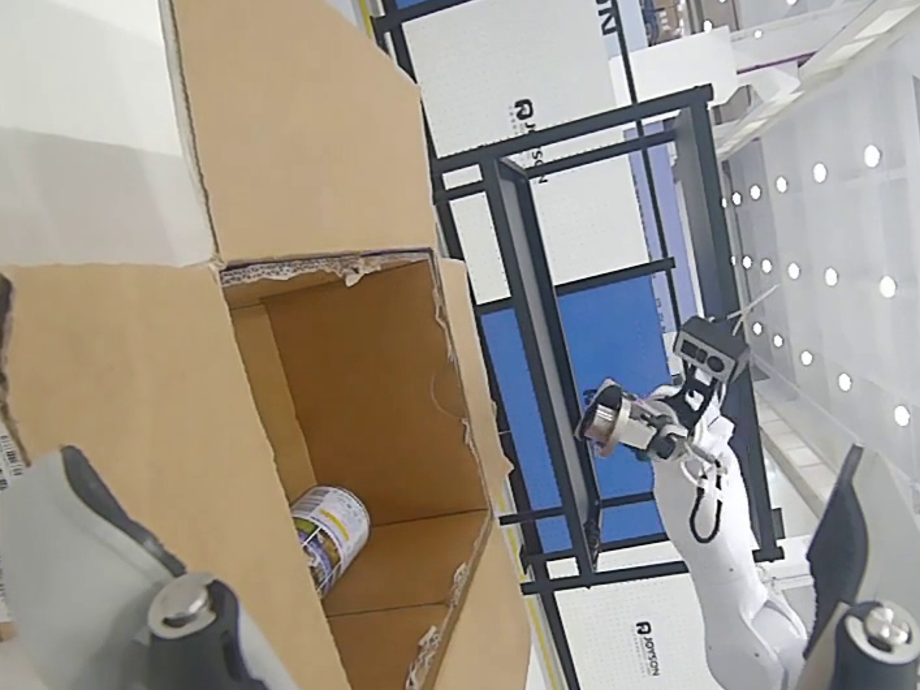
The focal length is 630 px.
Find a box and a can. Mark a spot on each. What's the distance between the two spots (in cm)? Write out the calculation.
Box: pixel (319, 350), depth ≈ 52.7 cm
Can: pixel (331, 522), depth ≈ 44.6 cm
Difference in the image plane ≈ 13.8 cm
Depth difference = 52.7 − 44.6 = 8.1 cm
Straight-line distance = √(difference in the image plane² + depth difference²) = √(13.8² + 8.1²) = 16.0 cm
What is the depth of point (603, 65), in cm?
286.3
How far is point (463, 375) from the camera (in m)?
0.527
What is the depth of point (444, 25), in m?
2.872
